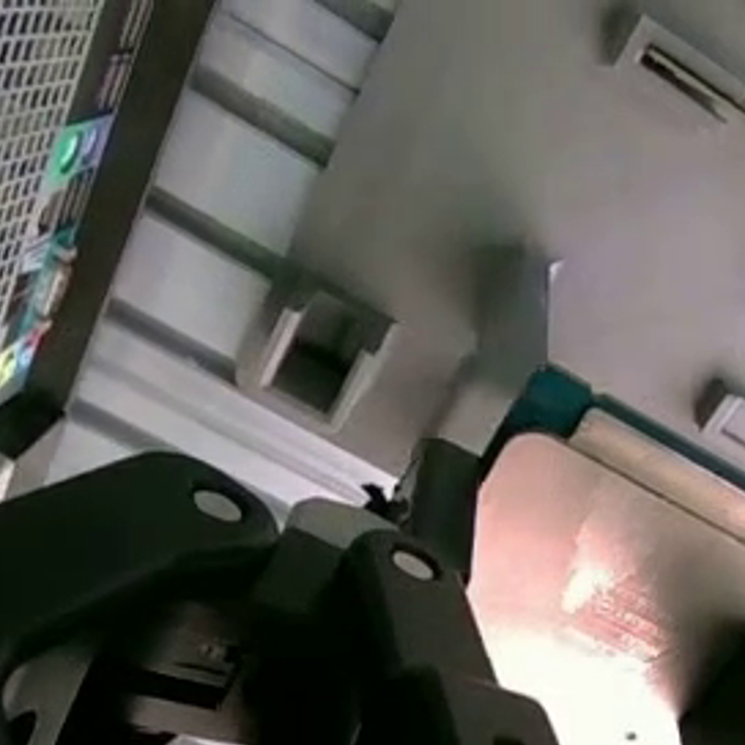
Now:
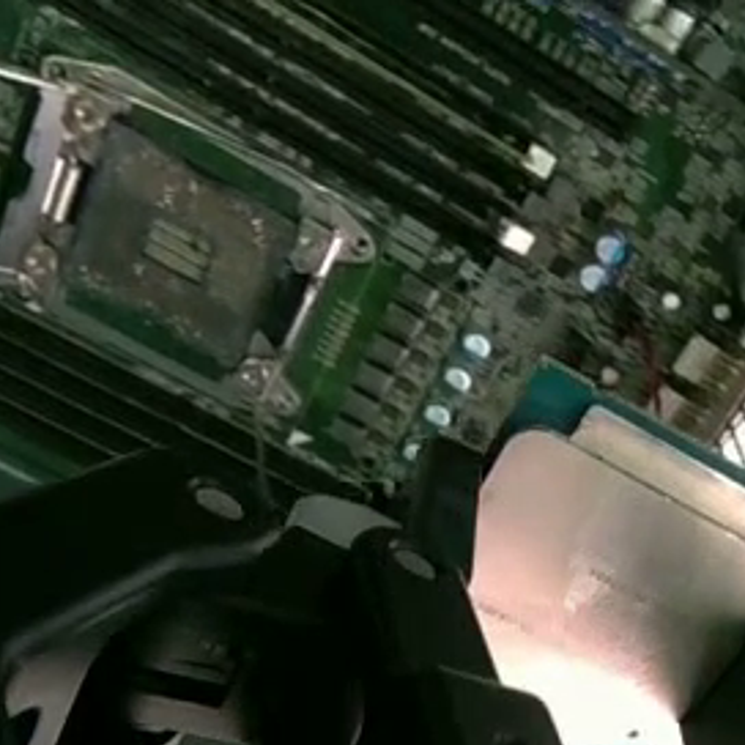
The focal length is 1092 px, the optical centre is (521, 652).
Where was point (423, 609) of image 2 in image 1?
on the gripper
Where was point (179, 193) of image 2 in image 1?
out of view
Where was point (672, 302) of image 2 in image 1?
out of view
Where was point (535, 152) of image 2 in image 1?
out of view
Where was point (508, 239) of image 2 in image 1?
out of view
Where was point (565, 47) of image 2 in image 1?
out of view
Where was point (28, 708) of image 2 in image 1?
on the gripper
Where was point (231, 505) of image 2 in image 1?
on the gripper
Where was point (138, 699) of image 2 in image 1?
on the gripper
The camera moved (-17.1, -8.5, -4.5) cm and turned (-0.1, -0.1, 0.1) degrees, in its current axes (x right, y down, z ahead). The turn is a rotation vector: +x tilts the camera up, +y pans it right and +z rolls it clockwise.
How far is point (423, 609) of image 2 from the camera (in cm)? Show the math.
In image 1: it moves with the camera, so can't triangulate
Depth by eye: about 10.3 cm
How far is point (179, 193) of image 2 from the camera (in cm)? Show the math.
In image 1: out of view, so can't triangulate
Depth by eye: about 31.6 cm
